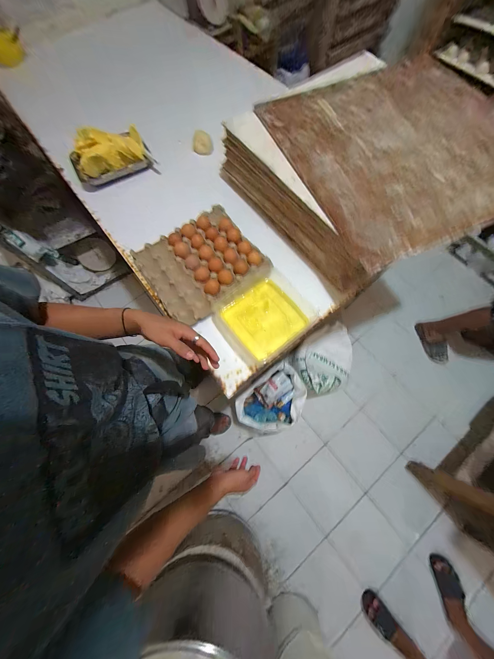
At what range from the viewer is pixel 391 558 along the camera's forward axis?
105.6cm

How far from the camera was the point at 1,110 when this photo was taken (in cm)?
94.3

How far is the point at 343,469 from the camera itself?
3.881 ft

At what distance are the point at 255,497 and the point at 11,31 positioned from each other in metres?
2.964

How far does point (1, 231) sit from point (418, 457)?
8.882ft

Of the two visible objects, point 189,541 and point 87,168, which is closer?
point 87,168

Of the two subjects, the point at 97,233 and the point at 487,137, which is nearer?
the point at 487,137

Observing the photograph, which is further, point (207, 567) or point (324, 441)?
point (324, 441)

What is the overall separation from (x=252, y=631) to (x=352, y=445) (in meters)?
0.888

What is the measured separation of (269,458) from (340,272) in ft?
3.660

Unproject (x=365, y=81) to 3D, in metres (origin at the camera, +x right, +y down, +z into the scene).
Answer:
(0.359, -0.754, 0.635)

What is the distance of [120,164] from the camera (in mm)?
788

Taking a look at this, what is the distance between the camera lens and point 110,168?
2.494 feet

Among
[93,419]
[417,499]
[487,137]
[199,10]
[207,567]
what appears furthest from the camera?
[199,10]

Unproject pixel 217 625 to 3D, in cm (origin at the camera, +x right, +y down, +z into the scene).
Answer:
(-8.6, 85.7, 60.6)

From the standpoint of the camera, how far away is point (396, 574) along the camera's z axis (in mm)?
1029

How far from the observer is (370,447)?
1177 millimetres

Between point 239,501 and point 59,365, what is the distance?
1219mm

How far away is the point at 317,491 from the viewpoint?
1.167 m

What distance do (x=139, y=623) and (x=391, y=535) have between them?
3.977 ft

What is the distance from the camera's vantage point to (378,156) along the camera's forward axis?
533 mm

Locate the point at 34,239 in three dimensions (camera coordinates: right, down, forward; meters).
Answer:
(-1.374, -0.583, 1.356)

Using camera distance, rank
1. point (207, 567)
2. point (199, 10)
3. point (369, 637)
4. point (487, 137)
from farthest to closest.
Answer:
point (199, 10), point (369, 637), point (207, 567), point (487, 137)
